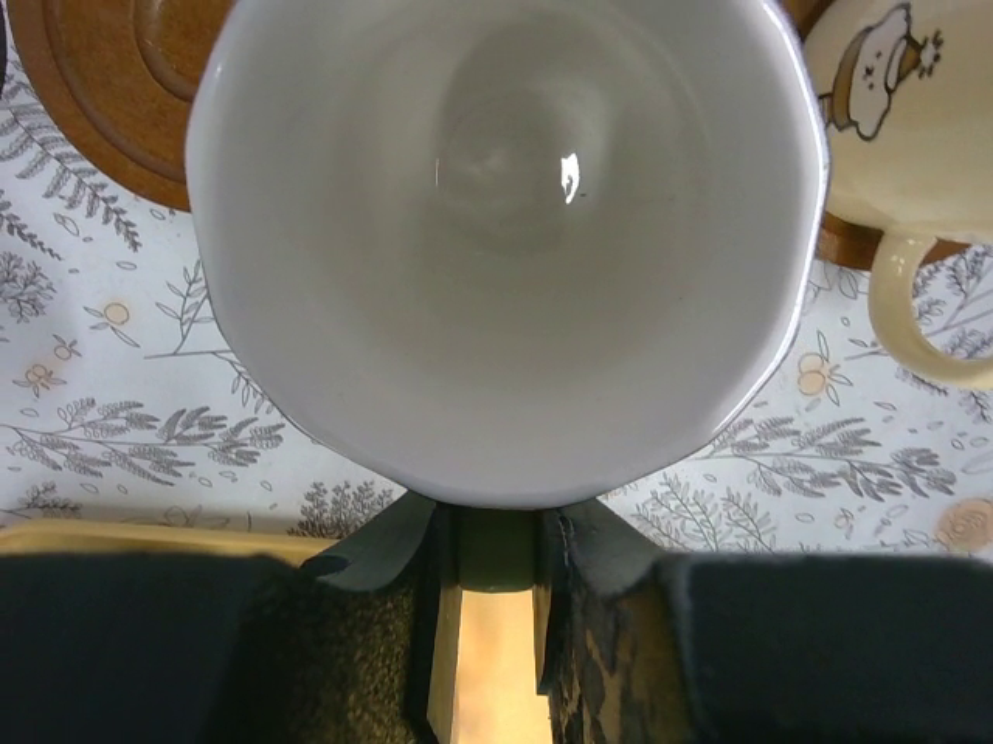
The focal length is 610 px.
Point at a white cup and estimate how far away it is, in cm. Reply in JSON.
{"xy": [508, 231], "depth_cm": 10.3}
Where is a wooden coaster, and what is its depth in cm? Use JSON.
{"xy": [115, 65], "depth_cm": 18.8}
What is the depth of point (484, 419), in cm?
8.8
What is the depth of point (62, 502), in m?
0.25
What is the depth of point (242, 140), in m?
0.07
